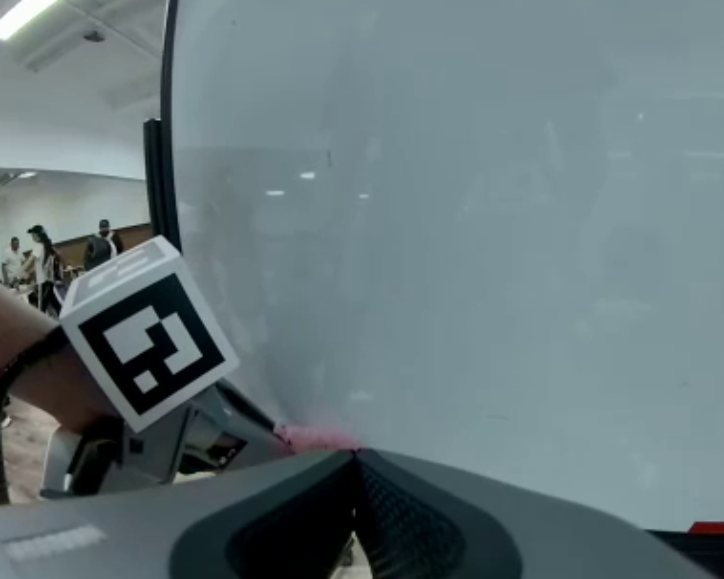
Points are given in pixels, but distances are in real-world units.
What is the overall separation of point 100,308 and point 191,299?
0.137ft

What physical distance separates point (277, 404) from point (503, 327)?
0.213 meters

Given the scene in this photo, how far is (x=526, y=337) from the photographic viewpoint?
13.7 cm

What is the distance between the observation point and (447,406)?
0.550 ft

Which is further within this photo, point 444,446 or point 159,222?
point 159,222

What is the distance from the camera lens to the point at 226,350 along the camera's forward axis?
139mm

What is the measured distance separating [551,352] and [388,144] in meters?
0.142

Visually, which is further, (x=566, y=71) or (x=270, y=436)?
(x=270, y=436)

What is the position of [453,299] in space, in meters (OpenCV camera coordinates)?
(0.050, 0.005, 0.153)

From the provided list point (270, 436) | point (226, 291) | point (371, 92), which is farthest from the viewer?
point (226, 291)

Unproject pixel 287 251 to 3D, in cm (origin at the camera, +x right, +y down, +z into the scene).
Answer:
(-5.5, -2.9, 20.9)

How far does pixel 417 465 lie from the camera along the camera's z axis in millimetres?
86

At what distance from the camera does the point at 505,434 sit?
0.497ft

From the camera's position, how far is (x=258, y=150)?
20.3 centimetres

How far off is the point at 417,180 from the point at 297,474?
0.146 meters

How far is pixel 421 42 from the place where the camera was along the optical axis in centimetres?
12.7

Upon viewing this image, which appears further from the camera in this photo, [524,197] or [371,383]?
[371,383]

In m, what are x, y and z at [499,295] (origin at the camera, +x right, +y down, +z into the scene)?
(0.071, 0.002, 0.140)

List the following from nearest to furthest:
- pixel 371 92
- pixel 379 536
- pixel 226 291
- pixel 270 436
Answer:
1. pixel 379 536
2. pixel 371 92
3. pixel 270 436
4. pixel 226 291

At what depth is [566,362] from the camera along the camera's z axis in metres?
0.128

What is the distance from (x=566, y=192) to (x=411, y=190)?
0.255ft

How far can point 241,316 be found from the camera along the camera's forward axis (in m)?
0.256

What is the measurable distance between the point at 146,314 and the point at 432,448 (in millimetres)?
189
